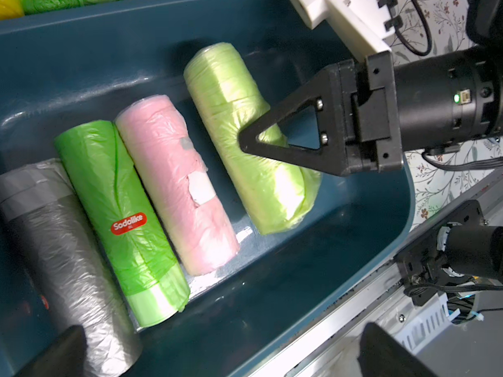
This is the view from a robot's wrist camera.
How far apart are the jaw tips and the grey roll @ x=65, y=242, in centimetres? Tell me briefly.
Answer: The grey roll @ x=65, y=242 sits 13.6 cm from the gripper's fingertips.
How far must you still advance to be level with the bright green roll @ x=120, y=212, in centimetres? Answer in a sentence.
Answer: The fingertips would draw level with the bright green roll @ x=120, y=212 after a forward move of 10.2 cm.
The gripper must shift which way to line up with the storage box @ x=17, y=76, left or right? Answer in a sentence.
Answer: To reach the storage box @ x=17, y=76, the hand has to go left.
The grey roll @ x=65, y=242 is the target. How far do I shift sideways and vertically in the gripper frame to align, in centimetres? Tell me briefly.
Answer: Shift 10.3 cm to the left and 2.9 cm down.
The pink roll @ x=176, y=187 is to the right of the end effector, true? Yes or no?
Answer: No
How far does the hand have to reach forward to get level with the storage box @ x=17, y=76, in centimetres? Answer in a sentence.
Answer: The remaining forward travel before the fingers are even with the storage box @ x=17, y=76 is 13.6 cm.
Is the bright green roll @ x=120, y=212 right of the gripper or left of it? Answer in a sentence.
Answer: To bring the tool in line with the bright green roll @ x=120, y=212, nudge it left.
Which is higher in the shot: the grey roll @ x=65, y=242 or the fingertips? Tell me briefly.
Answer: The grey roll @ x=65, y=242 is higher in the shot.
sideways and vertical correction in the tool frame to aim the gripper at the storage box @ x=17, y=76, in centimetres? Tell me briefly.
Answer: Go 13.8 cm to the left and 6.2 cm up.
